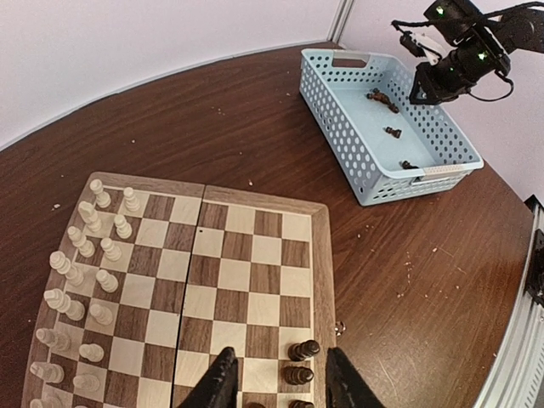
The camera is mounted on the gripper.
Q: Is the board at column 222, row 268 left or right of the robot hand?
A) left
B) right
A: A
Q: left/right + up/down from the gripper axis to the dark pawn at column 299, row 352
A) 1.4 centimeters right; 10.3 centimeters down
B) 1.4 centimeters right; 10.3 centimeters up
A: A
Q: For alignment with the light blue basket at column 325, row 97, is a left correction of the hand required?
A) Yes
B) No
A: B
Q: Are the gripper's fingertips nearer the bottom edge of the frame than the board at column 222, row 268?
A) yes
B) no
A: A
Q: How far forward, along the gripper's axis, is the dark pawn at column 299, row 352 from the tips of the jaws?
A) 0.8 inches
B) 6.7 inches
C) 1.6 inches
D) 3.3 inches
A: D
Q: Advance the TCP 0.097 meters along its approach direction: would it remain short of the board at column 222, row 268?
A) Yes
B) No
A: A
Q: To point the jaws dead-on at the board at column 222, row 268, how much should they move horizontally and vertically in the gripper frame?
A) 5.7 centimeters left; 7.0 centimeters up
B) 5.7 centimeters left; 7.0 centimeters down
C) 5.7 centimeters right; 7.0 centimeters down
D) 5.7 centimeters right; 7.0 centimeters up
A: B
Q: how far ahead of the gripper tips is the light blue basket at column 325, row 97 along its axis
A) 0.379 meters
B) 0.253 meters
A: A
